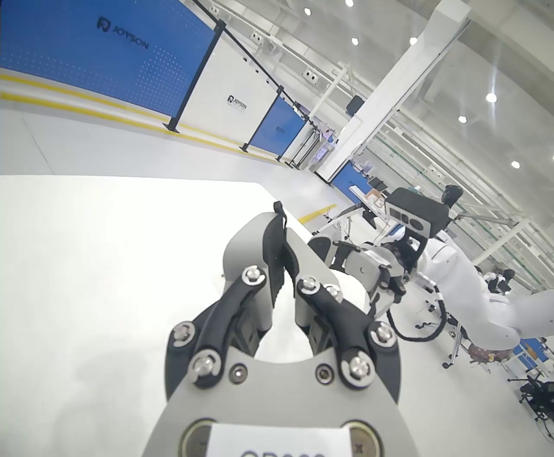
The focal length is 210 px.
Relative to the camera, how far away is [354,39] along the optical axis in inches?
168.25

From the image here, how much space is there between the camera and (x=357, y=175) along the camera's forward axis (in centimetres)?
526.1

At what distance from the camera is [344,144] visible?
479.4 centimetres

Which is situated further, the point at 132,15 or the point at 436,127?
the point at 436,127

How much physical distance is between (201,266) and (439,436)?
2.144m

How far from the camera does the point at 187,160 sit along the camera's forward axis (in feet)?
6.638

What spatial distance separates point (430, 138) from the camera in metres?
4.718

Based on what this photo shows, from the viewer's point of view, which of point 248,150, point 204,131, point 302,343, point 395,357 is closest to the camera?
point 395,357

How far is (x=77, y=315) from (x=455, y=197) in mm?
3038

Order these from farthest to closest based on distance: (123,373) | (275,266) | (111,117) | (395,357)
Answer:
(111,117) → (123,373) → (275,266) → (395,357)

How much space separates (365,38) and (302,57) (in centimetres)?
142.5

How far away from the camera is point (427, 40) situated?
3038 mm

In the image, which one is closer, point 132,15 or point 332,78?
point 132,15

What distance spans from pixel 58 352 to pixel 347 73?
6.118 m

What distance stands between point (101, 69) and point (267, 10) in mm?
5133

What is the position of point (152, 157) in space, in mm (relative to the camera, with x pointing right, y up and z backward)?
(-1073, 596, -1682)

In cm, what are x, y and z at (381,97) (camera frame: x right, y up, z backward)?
(205.2, 268.6, -411.6)

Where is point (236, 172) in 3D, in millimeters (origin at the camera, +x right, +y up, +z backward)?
(-559, 714, -2612)

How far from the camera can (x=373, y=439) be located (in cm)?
4.6

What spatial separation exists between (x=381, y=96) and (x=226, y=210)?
496.6 centimetres

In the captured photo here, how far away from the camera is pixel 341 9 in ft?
12.822

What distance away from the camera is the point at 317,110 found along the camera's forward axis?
16.892ft

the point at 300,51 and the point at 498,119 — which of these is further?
the point at 300,51
